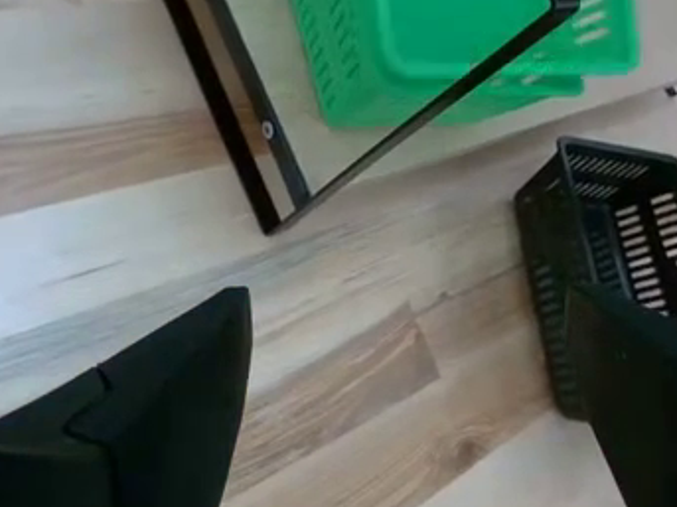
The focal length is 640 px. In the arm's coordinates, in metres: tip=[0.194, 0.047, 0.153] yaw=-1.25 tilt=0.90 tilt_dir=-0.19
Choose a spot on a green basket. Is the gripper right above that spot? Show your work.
Green basket: at (368, 6)
Going straight down, the gripper lands at: (141, 404)
Offset right in the image: about 0.031 m
Offset up in the image: about 0.121 m
Image right, in the arm's axes = (cos(yaw), sin(yaw)) = (cos(-1.25), sin(-1.25)) = (0.315, -0.949)
Image up, in the arm's axes = (-sin(yaw), cos(yaw)) = (0.949, 0.315)
Move = offset right * image right + offset up * image up = 0.031 * (0.315, -0.949) + 0.121 * (0.949, 0.315) = (0.125, 0.009) m
Target = tip + move = (0.194, 0.047) + (0.125, 0.009) = (0.319, 0.056) m
Length of the move = sqrt(0.125^2 + 0.009^2) = 0.125 m
Lined up (within 0.02 m)? 0.125 >= 0.02, so no
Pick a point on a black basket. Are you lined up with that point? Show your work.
Black basket: at (604, 206)
Going straight down, the gripper lands at: (141, 404)
Offset right in the image: about 0.286 m
Offset up in the image: about 0.141 m
Image right, in the arm's axes = (cos(yaw), sin(yaw)) = (cos(-1.25), sin(-1.25)) = (0.315, -0.949)
Image up, in the arm's axes = (-sin(yaw), cos(yaw)) = (0.949, 0.315)
Move = offset right * image right + offset up * image up = 0.286 * (0.315, -0.949) + 0.141 * (0.949, 0.315) = (0.224, -0.227) m
Target = tip + move = (0.194, 0.047) + (0.224, -0.227) = (0.418, -0.180) m
Length of the move = sqrt(0.224^2 + (-0.227)^2) = 0.319 m
Lined up (within 0.02 m)? 0.319 >= 0.02, so no
